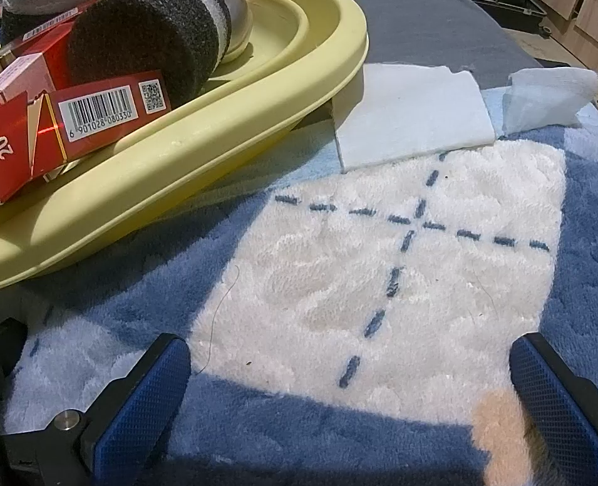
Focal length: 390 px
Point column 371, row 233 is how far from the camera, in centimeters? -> 13.3cm
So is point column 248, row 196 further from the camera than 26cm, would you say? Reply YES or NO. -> NO
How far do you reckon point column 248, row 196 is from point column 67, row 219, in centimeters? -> 6.9cm
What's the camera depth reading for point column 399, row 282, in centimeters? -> 12.1cm
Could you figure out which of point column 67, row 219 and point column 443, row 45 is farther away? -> point column 443, row 45
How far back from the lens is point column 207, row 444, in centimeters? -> 9.6cm
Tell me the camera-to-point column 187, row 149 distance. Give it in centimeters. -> 11.7cm
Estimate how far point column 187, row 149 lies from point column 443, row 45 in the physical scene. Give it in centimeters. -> 20.4cm
